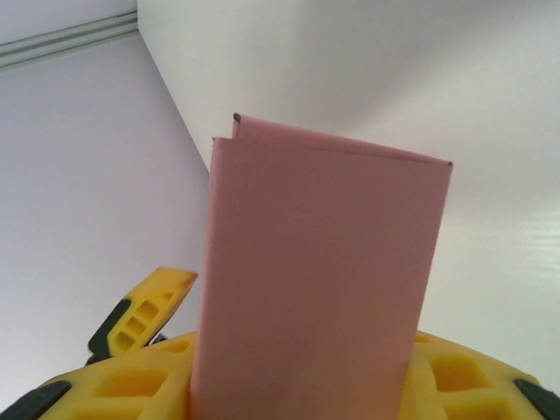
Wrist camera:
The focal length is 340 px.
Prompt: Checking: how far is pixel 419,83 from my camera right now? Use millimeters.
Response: About 194 mm.

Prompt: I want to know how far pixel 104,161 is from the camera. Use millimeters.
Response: About 742 mm.

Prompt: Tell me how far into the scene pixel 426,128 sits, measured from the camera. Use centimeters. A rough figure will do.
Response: About 20 cm.

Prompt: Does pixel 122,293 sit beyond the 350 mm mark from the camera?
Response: Yep.

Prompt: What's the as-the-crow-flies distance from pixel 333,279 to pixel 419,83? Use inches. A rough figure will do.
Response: About 7 in.

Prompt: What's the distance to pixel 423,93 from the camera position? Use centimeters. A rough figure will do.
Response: About 19 cm.

